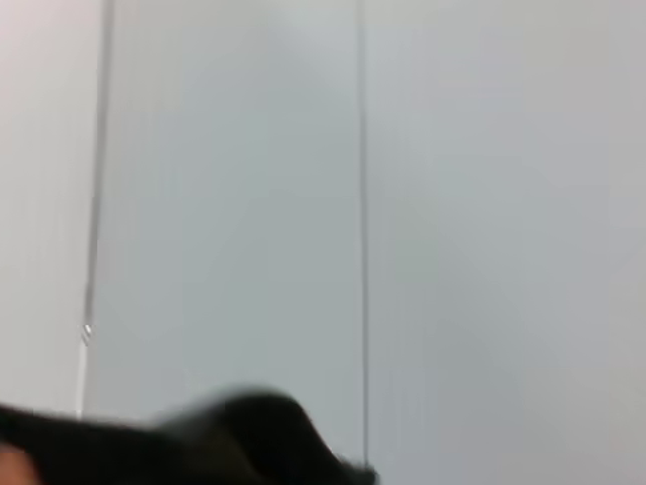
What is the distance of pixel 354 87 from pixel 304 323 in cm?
22.1

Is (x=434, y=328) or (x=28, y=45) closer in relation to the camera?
(x=434, y=328)

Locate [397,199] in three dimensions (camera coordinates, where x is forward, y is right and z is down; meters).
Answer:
(0.687, 0.064, -0.037)

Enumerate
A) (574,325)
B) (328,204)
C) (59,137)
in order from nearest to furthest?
(574,325), (328,204), (59,137)

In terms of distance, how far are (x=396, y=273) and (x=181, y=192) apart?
0.304m

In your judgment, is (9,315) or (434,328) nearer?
(434,328)

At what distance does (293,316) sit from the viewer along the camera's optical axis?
74.2cm

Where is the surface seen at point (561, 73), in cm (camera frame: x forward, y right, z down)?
(60.6, 18.0, -12.7)

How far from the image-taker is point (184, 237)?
0.860 metres

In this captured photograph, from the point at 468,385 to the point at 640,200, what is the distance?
0.607 feet

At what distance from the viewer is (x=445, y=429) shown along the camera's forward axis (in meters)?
0.614

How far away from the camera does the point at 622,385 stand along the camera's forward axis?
533 millimetres

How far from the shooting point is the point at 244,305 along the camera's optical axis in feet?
2.578

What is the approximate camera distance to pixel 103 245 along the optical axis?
948 mm

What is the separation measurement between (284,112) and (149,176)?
0.660 feet

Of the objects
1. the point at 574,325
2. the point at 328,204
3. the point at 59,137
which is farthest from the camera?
the point at 59,137

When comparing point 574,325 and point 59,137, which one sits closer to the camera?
point 574,325

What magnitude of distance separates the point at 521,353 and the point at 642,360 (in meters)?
0.088

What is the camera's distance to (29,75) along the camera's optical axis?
3.044 feet

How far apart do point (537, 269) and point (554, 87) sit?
14.0 centimetres

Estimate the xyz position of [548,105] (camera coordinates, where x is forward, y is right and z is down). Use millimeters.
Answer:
(609, 171, -104)

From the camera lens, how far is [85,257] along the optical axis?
95.5 cm

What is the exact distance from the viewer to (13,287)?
2.930 feet
